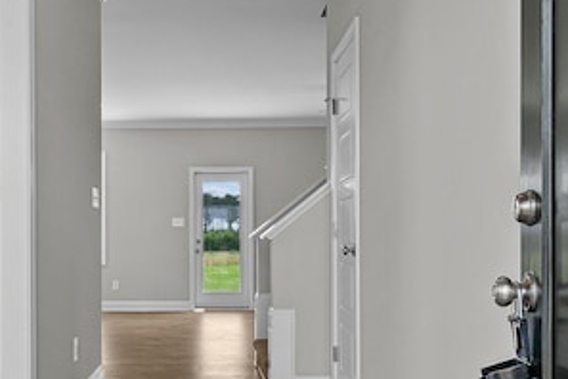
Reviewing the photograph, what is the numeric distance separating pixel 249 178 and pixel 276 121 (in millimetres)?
886

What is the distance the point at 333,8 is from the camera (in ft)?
16.1

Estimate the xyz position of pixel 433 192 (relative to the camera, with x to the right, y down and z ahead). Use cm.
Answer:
(47, 1, 264)

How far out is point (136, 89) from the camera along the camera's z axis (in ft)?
29.5

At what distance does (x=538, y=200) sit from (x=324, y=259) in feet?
12.3

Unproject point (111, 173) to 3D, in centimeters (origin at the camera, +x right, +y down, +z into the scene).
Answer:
(-244, -23, 1118)

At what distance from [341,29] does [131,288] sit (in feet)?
24.0

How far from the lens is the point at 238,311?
1109 centimetres

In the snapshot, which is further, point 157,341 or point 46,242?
point 157,341

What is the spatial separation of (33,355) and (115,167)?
327 inches

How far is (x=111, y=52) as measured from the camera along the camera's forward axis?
7246mm

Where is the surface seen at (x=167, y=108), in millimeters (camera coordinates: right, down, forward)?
(-1513, -1042, 10319)

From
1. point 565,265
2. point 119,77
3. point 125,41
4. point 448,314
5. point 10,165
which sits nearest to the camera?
point 565,265

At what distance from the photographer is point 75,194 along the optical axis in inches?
166

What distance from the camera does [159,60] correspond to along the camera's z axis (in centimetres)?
758

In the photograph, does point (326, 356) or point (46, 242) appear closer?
point (46, 242)

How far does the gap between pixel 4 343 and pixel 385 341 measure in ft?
5.02

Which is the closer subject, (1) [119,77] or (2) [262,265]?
(1) [119,77]

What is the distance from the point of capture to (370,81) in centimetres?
373

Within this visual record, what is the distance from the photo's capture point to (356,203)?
3912mm

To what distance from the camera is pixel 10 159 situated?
3.09m

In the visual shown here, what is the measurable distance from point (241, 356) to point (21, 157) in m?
3.78

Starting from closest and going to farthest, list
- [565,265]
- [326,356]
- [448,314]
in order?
1. [565,265]
2. [448,314]
3. [326,356]
